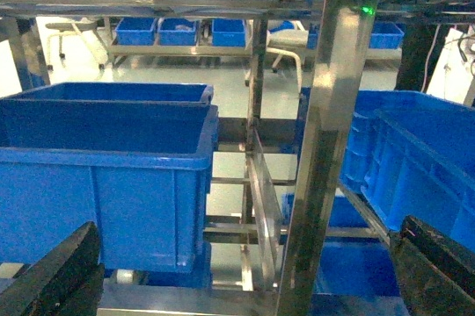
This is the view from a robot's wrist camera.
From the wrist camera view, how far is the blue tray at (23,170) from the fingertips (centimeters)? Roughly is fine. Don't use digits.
Forty-two centimetres

